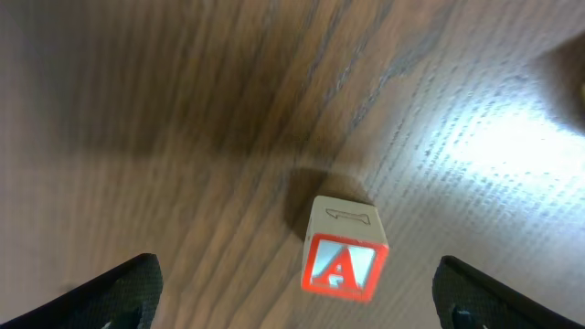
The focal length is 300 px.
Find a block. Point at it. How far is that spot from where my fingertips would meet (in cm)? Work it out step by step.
Where the fingertips would meet: at (291, 270), depth ≈ 9.5 cm
Block: at (345, 242), depth ≈ 11.2 cm
Ahead = object depth - fingertip depth = 11.2 - 9.5 = 1.7 cm
Right of the fingertips ≈ 2.0 cm
Down from the fingertips ≈ -0.4 cm
Straight-line distance = sqrt(ahead^2 + right^2 + down^2) = sqrt(1.7^2 + 2.0^2 + (-0.4)^2) = 2.7 cm
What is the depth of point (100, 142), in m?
0.139
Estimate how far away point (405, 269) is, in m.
0.150
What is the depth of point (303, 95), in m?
0.123
